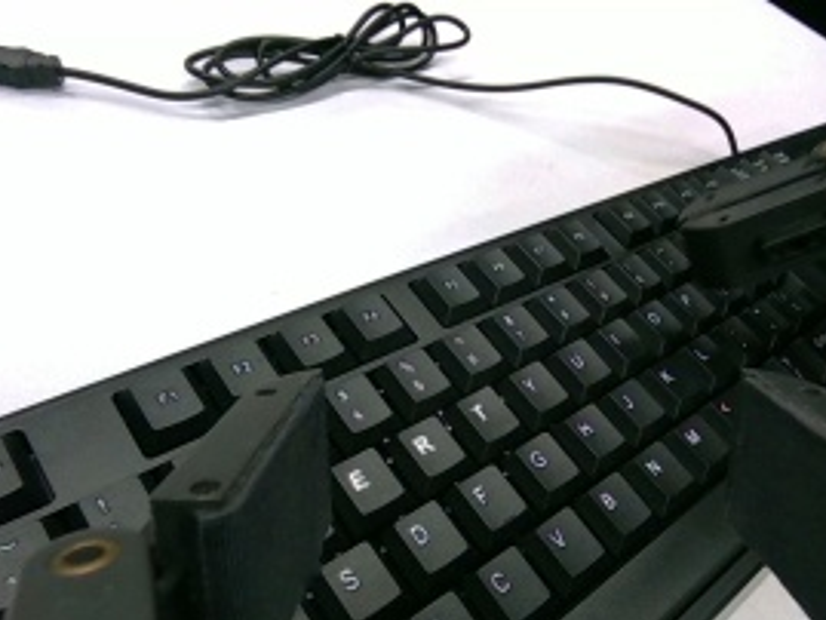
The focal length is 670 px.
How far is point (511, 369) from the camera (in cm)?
19.2
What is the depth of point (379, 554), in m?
0.151
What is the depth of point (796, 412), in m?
0.086
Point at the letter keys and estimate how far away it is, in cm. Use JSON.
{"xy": [483, 412], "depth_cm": 17.6}
